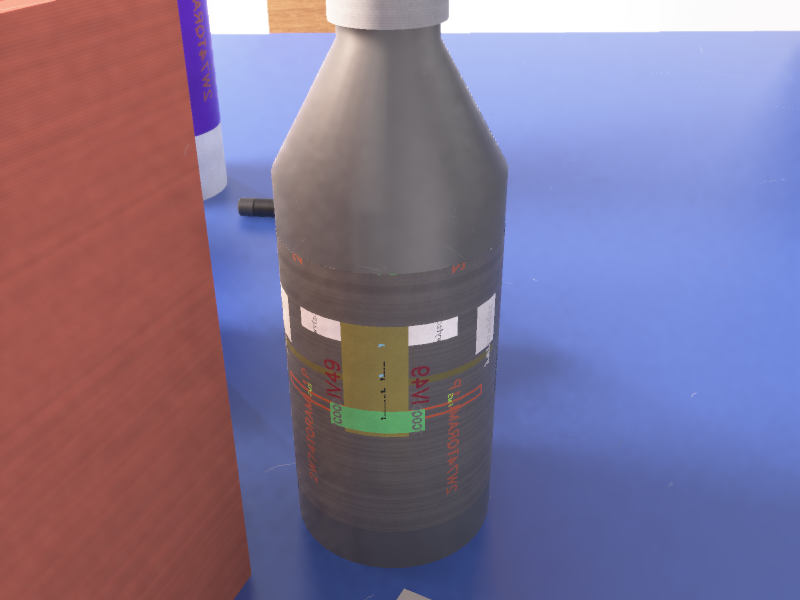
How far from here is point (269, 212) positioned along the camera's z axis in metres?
0.480

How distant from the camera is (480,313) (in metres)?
0.223

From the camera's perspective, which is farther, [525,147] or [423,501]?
[525,147]

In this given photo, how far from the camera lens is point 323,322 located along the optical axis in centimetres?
21.8

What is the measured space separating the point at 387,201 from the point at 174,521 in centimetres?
9.4

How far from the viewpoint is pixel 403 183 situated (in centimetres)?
19.7

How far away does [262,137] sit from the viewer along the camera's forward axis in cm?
61.4

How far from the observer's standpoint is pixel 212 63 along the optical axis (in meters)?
0.494

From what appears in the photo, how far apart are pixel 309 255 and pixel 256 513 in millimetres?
106

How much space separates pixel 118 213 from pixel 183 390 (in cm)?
5.1

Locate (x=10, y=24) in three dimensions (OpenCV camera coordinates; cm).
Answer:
(-6.2, -4.4, 13.4)

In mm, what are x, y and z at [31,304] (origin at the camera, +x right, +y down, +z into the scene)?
(-65, 1, 149)

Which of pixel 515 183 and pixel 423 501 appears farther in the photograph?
pixel 515 183

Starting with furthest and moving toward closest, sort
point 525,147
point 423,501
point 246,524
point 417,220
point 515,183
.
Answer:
1. point 525,147
2. point 515,183
3. point 246,524
4. point 423,501
5. point 417,220

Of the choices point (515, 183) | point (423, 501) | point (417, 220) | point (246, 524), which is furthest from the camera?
point (515, 183)

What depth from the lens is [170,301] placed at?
7.42 inches

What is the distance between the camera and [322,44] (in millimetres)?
882

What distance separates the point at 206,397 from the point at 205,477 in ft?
0.074

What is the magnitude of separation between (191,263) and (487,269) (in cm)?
7.5

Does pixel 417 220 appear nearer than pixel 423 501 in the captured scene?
Yes

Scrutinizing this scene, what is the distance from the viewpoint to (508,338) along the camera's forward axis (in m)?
0.369

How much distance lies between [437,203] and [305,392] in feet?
0.233

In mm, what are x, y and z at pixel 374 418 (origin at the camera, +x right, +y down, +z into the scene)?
(-7, 32, 227)
